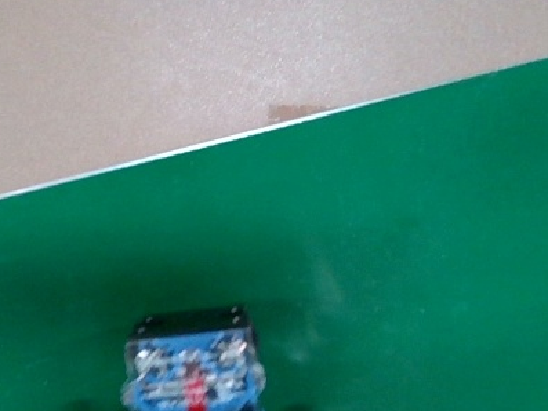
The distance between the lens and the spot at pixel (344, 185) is 16 cm.
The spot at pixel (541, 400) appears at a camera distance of 17 cm.
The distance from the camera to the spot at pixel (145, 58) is 22 cm.
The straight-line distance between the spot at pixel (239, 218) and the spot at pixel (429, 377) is 8 cm.
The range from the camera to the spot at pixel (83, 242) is 15 cm.
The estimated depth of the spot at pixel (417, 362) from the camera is 17 cm.
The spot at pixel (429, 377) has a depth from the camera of 17 cm.
